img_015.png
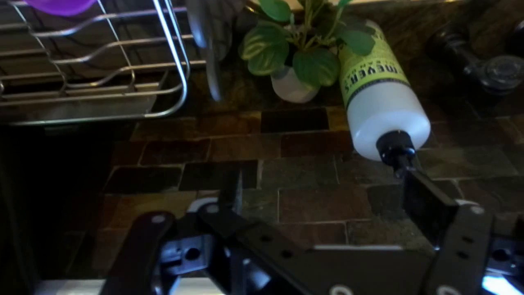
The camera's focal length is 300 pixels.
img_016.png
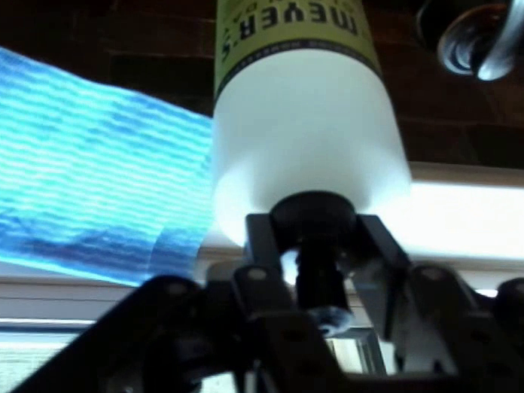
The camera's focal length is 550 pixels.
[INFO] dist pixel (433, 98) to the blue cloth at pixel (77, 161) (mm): 289
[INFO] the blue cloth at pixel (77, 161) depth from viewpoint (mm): 293
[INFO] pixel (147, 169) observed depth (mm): 306
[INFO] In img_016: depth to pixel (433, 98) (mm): 451
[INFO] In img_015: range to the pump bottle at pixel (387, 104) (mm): 244
